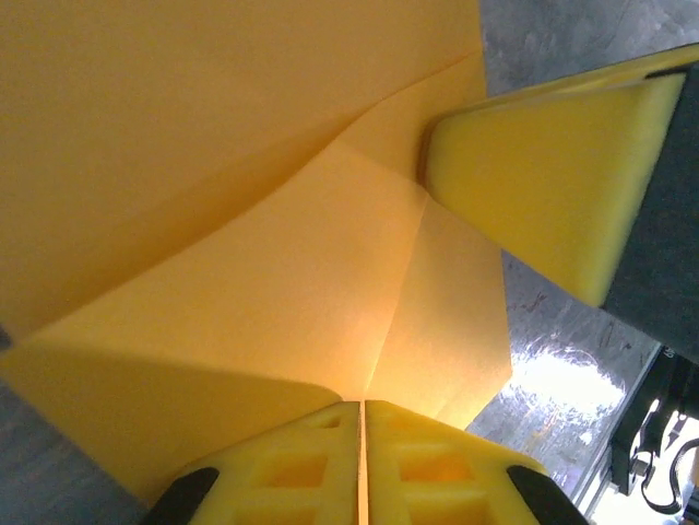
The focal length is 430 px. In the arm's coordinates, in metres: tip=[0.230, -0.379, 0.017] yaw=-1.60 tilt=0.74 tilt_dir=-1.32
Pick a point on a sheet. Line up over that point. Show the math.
Sheet: pixel (273, 273)
Spot straight below the gripper: (354, 420)
Gap right in the picture: about -0.019 m
Gap up in the picture: about 0.038 m
Picture right, in the arm's axes = (cos(yaw), sin(yaw)) = (cos(-1.60), sin(-1.60)) = (-0.029, -1.000)
Picture up, in the arm's axes = (-sin(yaw), cos(yaw)) = (1.000, -0.029)
Move = gap right * picture right + gap up * picture up = -0.019 * (-0.029, -1.000) + 0.038 * (1.000, -0.029) = (0.039, 0.018) m
New position = tip + move = (0.230, -0.379) + (0.039, 0.018) = (0.269, -0.361) m
Length of the move = sqrt(0.039^2 + 0.018^2) = 0.043 m
Already lined up (within 0.02 m)? 0.043 >= 0.02, so no
